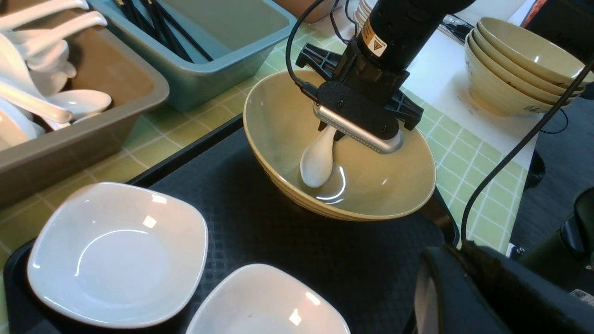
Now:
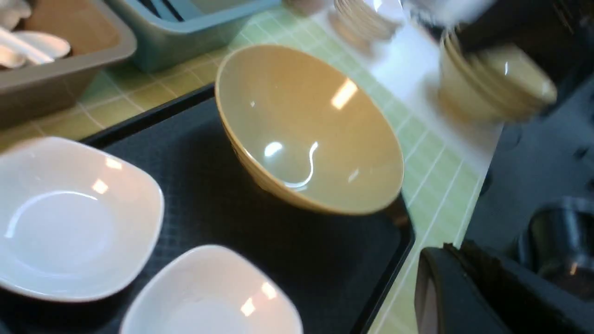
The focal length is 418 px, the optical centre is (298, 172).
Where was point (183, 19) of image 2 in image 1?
[212, 59]
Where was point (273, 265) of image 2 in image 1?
[316, 278]
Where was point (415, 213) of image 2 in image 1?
[457, 211]
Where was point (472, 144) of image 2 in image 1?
[511, 137]
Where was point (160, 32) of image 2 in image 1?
[191, 74]
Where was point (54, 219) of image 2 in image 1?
[113, 254]
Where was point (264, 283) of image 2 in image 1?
[307, 293]
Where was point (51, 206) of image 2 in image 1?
[109, 243]
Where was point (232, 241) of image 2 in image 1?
[274, 258]
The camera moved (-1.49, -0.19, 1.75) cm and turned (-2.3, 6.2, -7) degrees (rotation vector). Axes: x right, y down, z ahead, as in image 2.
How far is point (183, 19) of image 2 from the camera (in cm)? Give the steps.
Same point in image 1: (212, 59)
Lens distortion: small
With the camera's turn undone = (212, 59) rotated by (2.3, -6.2, 7) degrees = (179, 25)
Disparity in y = 25 − 19 = 6 px, too small to triangulate
Depth ≈ 56.1 cm
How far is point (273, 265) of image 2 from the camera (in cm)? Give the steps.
Same point in image 1: (316, 278)
Lens distortion: small
With the camera's turn undone = (316, 278) rotated by (2.3, -6.2, 7) degrees = (259, 259)
Disparity in x = 259 − 273 = -14 px
Pixels from centre = 259 − 298 = -39 px
Depth = (focal length × move right − pixels from centre × move ahead) / disparity = (418 × (-1.49) − (-39) × 1.75) / (-14) = (-622.82 − (-68.25)) / (-14) = -554.57 / (-14) = 39.6 cm
